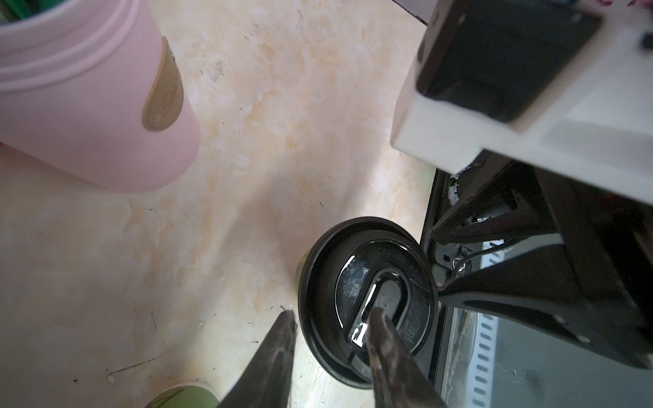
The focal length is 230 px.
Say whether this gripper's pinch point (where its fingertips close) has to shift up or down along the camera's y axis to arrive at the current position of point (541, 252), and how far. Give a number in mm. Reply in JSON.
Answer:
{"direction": "up", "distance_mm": 30}

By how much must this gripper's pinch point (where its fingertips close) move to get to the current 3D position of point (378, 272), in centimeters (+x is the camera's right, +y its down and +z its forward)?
(2.7, -1.1, 3.0)

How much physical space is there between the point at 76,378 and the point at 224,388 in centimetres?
10.3

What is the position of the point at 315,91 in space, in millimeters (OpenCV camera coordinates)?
(-18, -118, 283)

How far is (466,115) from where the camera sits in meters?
0.062

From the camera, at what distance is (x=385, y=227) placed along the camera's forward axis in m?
0.146

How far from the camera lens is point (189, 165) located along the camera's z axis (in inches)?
8.64

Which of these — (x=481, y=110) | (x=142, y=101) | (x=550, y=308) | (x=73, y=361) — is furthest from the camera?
(x=73, y=361)

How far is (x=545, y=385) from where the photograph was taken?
29.3 centimetres

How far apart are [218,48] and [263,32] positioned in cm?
5.8

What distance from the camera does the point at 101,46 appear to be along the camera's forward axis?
0.304ft

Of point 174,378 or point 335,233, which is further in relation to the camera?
point 174,378

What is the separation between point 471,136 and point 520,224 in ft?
0.363

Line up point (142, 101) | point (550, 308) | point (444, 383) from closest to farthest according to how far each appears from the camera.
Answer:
point (550, 308)
point (142, 101)
point (444, 383)

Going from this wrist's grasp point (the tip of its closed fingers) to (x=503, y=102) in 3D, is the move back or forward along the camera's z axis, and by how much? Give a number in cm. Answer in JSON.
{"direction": "back", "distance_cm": 3.6}

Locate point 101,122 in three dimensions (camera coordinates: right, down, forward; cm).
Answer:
(-11.8, -3.4, 11.7)

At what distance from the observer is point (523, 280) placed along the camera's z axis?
0.090 m

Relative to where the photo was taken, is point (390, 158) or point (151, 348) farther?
point (390, 158)

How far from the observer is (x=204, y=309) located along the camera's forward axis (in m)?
0.200

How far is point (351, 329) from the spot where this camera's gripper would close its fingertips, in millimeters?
27

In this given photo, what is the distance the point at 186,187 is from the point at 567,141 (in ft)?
0.828

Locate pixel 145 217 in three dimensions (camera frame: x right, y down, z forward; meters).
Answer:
(-0.163, 0.019, 0.201)

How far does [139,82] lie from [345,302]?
0.152 m

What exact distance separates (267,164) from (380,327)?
0.199 meters

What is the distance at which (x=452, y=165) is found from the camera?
0.244 ft

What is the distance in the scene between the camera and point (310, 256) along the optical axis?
0.445ft

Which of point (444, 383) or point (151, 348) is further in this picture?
point (444, 383)
